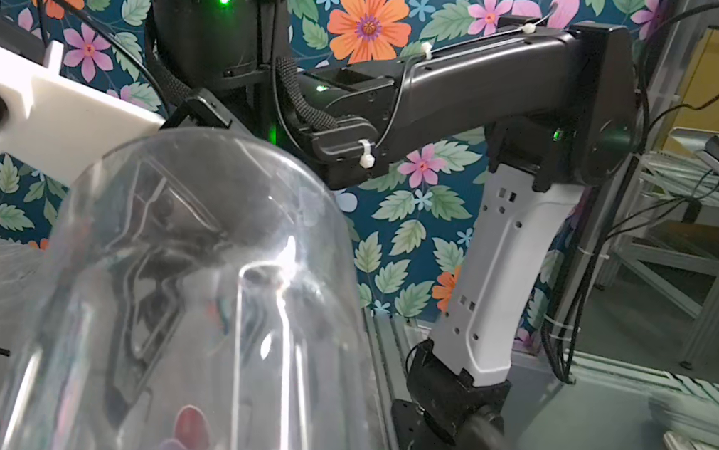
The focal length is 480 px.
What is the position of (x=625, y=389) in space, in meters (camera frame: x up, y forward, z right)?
(-0.231, 0.912, 0.389)

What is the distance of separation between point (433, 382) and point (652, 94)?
510 mm

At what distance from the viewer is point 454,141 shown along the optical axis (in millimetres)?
800

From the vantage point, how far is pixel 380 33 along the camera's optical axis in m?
0.728

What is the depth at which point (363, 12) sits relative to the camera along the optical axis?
71.4cm

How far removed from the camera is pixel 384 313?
2.945 feet

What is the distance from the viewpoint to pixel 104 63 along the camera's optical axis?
692 millimetres

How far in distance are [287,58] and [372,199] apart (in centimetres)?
55.6

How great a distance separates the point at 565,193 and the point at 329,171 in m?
0.244

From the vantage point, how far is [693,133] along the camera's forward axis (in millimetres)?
781

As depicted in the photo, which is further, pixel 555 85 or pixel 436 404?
pixel 436 404

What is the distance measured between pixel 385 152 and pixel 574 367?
0.714m

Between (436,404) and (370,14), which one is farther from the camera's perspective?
(370,14)

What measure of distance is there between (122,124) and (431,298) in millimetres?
763

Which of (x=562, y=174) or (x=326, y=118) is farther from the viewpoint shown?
(x=562, y=174)

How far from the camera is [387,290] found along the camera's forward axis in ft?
2.902

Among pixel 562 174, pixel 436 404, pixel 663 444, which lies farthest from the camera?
pixel 663 444

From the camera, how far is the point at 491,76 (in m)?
0.363

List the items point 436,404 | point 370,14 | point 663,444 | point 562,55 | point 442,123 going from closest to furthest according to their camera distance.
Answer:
point 442,123 < point 562,55 < point 436,404 < point 370,14 < point 663,444

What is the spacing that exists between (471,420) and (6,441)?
8.0cm

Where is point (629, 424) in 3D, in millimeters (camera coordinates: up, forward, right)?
(-253, 830, 356)

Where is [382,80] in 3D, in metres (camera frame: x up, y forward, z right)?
(0.088, 0.321, 0.013)

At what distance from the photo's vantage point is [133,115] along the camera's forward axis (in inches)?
7.06
